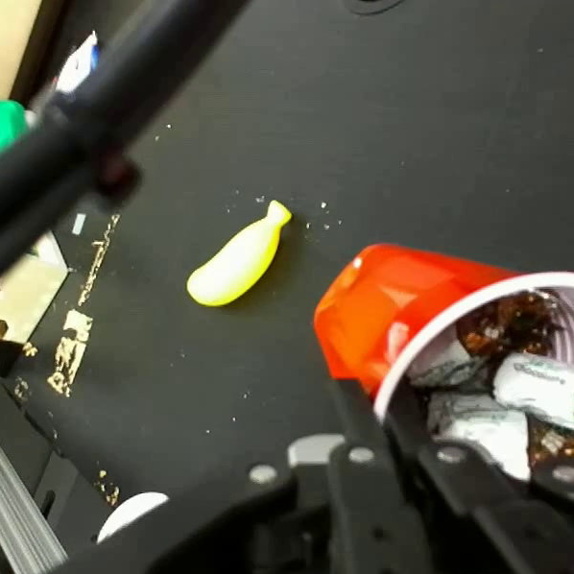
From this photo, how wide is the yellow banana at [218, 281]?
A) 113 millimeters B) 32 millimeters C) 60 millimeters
B

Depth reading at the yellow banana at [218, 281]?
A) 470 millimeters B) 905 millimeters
A

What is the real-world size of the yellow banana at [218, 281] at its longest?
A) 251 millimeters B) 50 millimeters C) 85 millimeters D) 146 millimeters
C

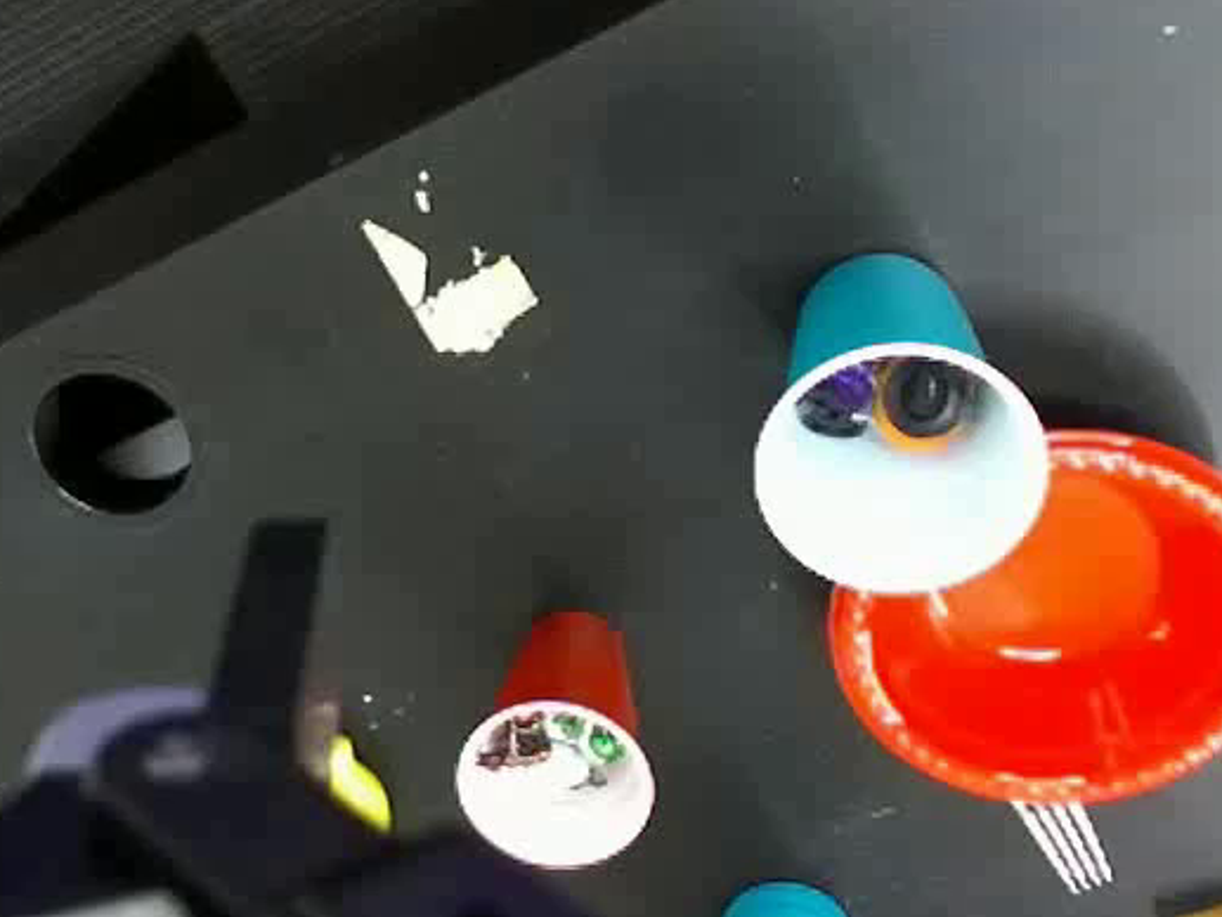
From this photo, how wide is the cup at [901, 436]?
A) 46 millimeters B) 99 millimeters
B

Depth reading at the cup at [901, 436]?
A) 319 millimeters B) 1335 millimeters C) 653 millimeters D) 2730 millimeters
C

